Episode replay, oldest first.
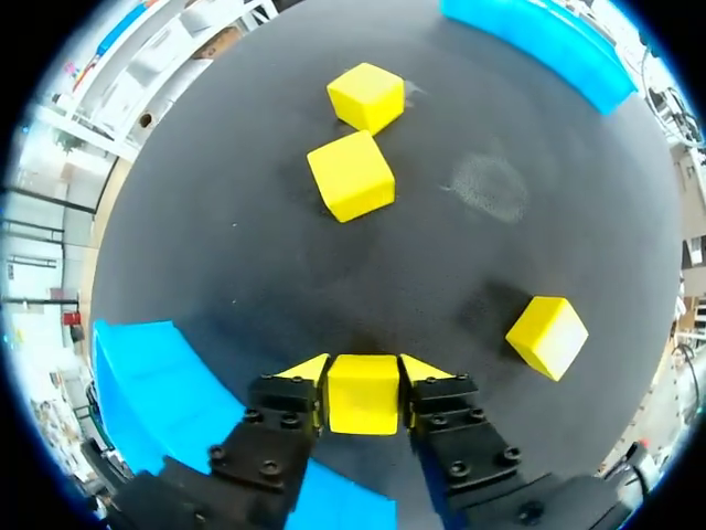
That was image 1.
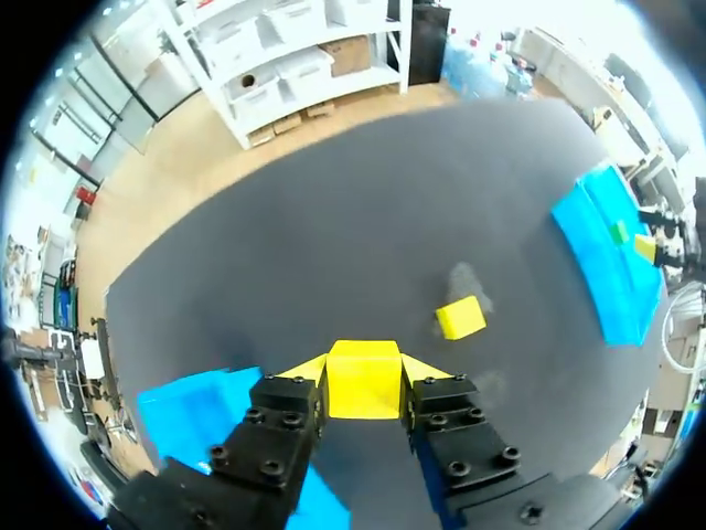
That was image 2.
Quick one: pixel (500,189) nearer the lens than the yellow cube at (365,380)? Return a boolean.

False

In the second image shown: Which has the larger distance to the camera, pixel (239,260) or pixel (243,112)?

Pixel (243,112)

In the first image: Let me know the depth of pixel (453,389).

Approximately 7.5 cm

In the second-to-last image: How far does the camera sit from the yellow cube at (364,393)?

Approximately 9.2 cm

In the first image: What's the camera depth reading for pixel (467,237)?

Approximately 11.3 cm

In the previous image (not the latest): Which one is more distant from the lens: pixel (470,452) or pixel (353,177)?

Pixel (353,177)

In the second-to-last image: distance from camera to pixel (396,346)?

Approximately 11.4 cm

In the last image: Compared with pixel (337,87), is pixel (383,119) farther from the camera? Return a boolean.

False

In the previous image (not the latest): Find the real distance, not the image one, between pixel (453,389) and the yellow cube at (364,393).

Approximately 3.9 cm

